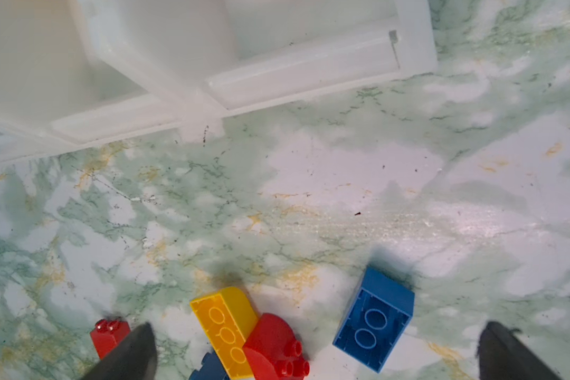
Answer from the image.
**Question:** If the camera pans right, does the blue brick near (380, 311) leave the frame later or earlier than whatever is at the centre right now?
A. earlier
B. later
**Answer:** B

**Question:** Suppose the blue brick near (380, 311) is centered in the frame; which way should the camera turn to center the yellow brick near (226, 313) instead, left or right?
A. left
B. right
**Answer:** A

